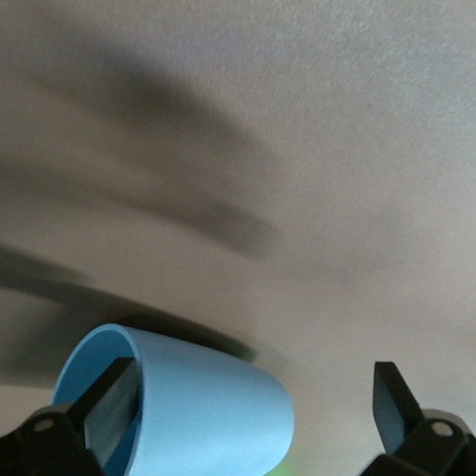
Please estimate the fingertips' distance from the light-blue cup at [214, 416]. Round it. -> Around 2 centimetres, I'd say.
